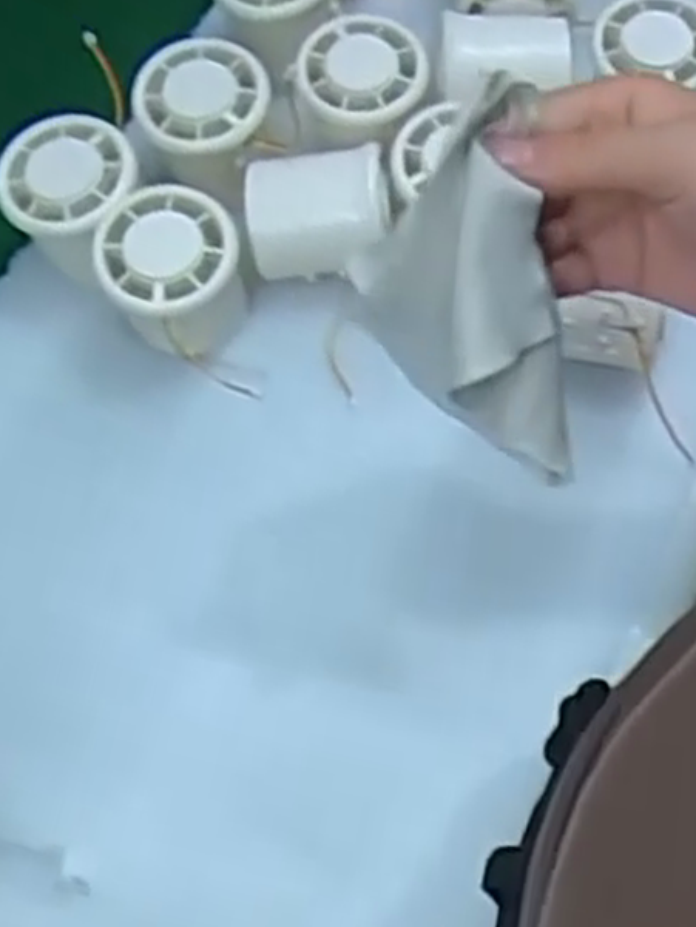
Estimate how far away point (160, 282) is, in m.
0.484
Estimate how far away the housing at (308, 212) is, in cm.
52.6
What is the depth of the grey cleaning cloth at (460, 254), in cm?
34.0
